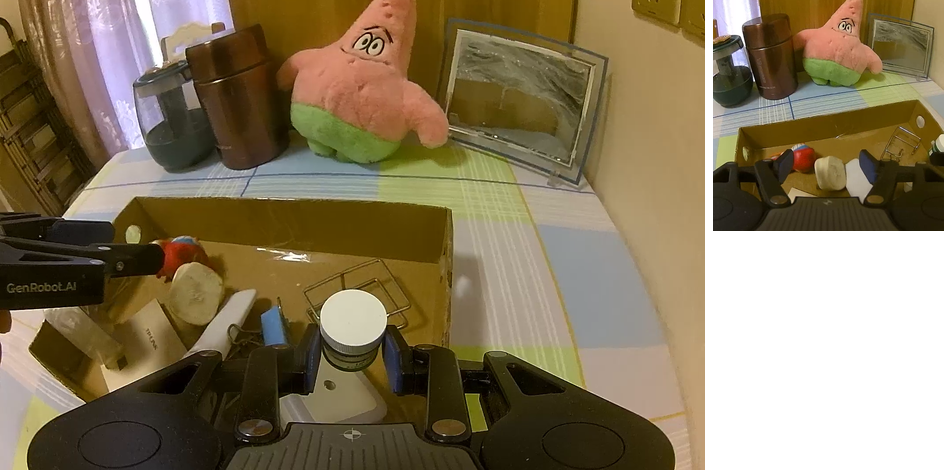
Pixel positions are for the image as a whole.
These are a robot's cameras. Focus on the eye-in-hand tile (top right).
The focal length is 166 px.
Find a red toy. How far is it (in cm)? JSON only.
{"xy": [804, 157], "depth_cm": 22.7}
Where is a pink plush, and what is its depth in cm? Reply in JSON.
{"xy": [840, 47], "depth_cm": 34.0}
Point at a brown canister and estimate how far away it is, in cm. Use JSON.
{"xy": [770, 58], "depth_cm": 32.5}
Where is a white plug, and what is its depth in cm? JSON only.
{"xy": [830, 173], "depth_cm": 21.1}
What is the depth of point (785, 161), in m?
0.122
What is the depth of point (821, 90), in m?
0.412
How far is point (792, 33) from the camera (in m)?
0.394
